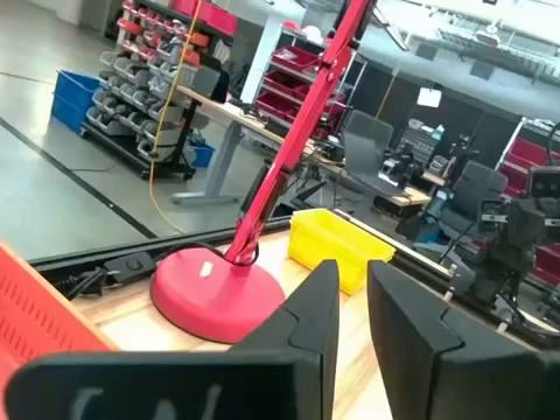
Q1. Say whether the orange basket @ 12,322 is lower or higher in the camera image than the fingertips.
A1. lower

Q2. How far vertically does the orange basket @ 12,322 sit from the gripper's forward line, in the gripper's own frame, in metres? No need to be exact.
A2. 0.10 down

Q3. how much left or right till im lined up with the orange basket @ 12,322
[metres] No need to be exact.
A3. 0.22 to the left

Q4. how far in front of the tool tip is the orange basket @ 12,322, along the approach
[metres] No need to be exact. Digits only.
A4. 0.11

